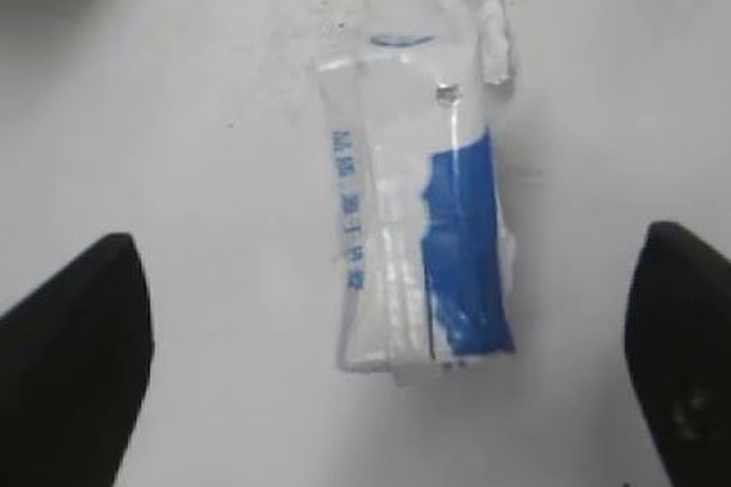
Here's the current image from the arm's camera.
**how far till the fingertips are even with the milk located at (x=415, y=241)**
3.6 cm.

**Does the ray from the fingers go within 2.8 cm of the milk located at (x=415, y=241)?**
Yes.

